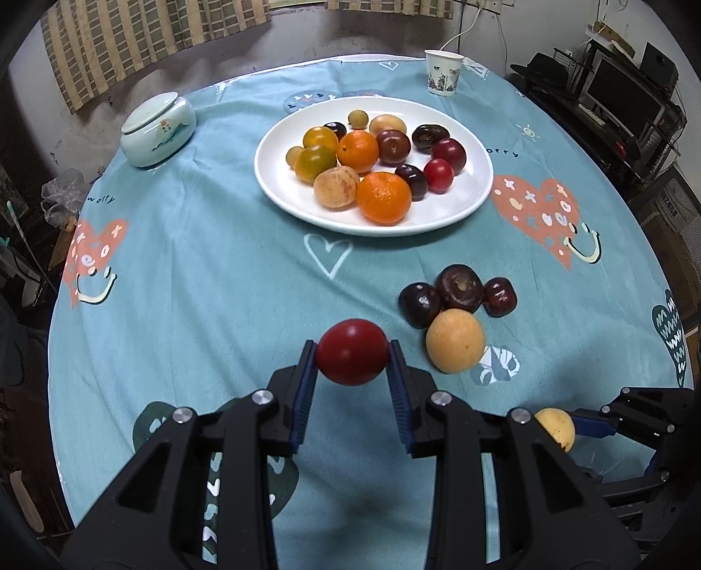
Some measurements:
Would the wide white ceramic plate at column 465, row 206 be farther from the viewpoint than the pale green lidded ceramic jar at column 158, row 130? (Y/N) N.
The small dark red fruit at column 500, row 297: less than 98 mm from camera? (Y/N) N.
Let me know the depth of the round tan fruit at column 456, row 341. That's 163 mm.
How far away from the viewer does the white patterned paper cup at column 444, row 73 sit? Depth: 344 mm.
